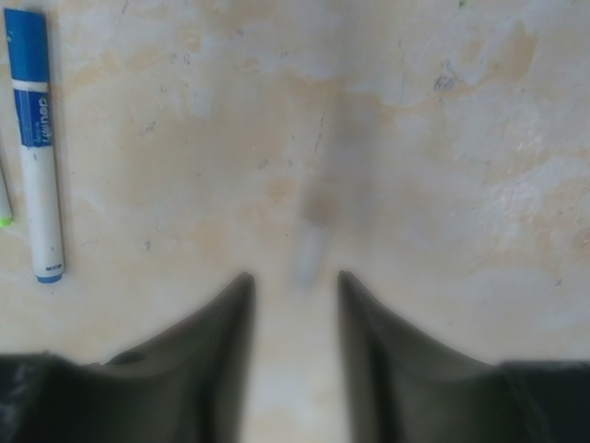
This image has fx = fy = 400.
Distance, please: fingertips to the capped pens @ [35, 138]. around 15.7cm
